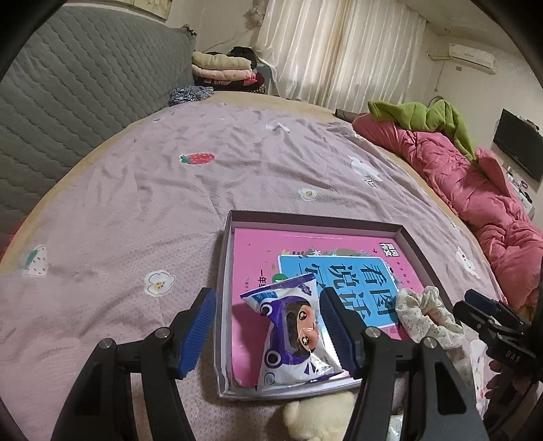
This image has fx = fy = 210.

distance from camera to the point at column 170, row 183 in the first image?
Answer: 12.8 inches
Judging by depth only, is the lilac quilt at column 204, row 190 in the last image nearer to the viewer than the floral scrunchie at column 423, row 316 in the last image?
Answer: no
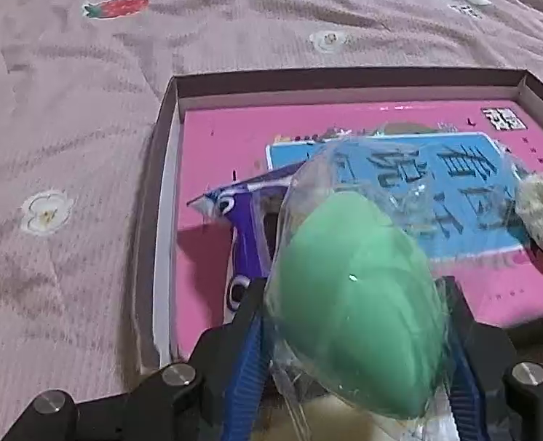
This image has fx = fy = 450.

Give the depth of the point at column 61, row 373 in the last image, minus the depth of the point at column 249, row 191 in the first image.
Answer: -6.7 inches
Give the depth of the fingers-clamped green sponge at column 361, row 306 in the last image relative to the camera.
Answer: 3.5 inches
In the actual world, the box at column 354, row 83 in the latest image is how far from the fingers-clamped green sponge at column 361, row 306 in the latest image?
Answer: 10.8 inches
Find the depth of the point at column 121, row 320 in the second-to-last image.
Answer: 6.2 inches
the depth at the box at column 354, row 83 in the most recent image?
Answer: 13.0 inches
